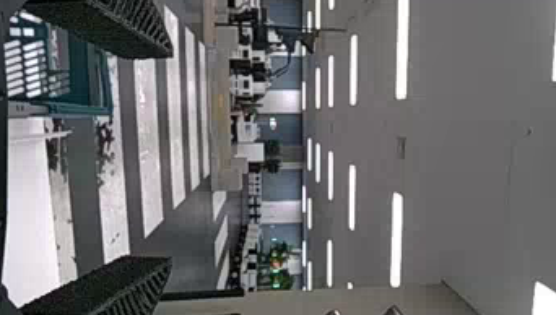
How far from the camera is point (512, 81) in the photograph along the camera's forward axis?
2.190 m

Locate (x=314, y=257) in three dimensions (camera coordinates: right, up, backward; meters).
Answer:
(1.087, -2.933, -10.290)

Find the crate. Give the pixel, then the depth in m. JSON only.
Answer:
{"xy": [91, 75], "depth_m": 0.439}

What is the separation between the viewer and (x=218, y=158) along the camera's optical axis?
6.851 metres

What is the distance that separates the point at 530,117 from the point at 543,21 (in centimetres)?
55.9

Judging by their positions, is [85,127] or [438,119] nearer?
[85,127]

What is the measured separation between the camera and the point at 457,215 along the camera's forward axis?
290.2 centimetres

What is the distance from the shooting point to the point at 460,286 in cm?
285.6

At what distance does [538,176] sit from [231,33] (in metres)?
5.651

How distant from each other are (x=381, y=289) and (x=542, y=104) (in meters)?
1.974

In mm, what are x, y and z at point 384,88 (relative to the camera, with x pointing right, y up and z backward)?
(1464, 950, -4742)

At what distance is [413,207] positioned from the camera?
12.540 feet

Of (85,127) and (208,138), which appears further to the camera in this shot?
(208,138)

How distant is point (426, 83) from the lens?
11.366ft

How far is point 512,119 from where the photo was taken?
2205mm

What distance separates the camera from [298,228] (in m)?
11.602

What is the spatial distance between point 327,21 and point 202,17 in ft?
12.402

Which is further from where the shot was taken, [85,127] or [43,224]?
[85,127]
